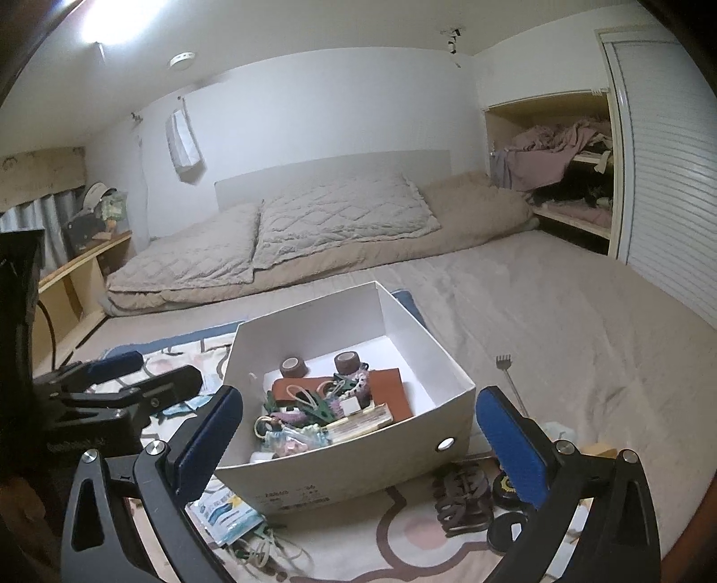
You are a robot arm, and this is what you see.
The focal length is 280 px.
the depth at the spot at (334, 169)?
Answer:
1.150m.
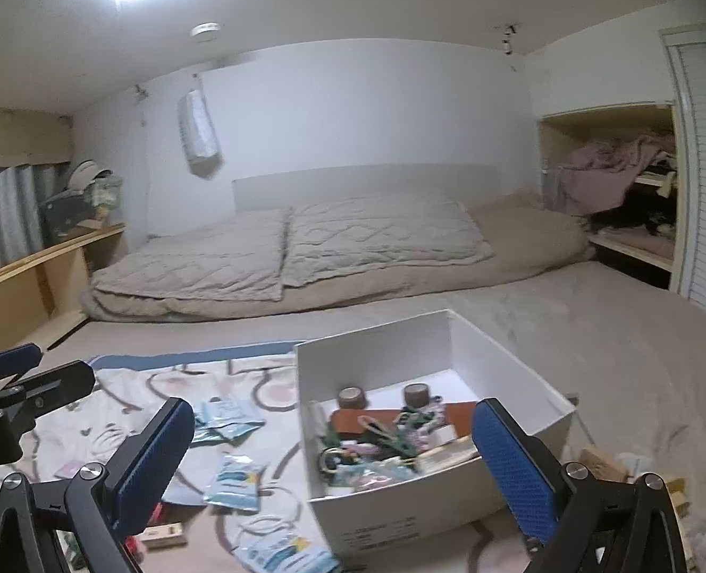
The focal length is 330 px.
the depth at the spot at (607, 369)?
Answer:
0.487m.
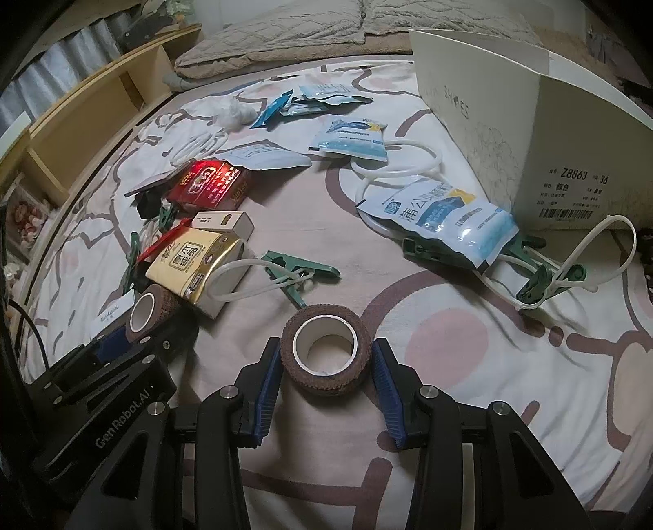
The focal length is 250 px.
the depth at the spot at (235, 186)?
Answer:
0.195m.
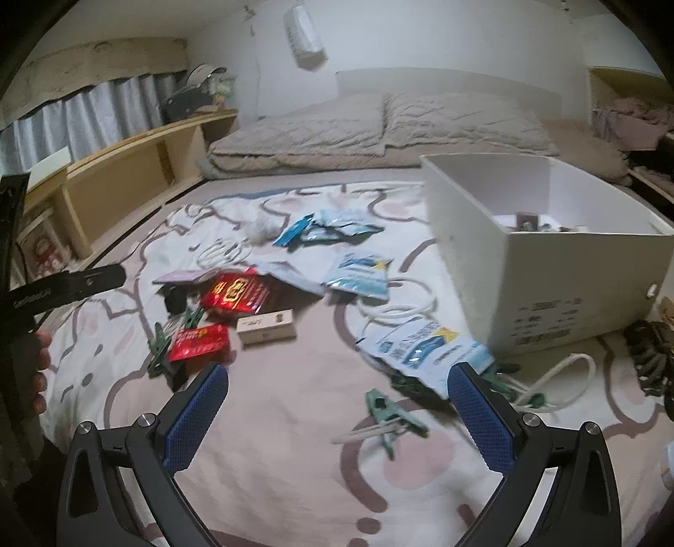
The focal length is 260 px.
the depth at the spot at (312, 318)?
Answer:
0.261m.
